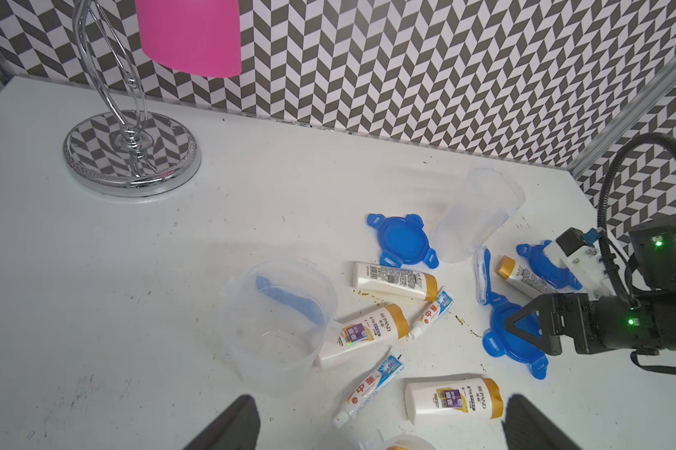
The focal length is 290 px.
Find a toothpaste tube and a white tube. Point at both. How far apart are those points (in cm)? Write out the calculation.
Toothpaste tube: pixel (437, 308), depth ≈ 40.6 cm
White tube: pixel (403, 281), depth ≈ 39.7 cm
Difference across the image ≈ 6.1 cm
Depth difference = 40.6 − 39.7 = 0.9 cm
Total distance = √(difference across the image² + depth difference²) = √(6.1² + 0.9²) = 6.2 cm
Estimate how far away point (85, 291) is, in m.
0.303
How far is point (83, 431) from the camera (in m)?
0.245
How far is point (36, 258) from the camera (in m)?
0.306
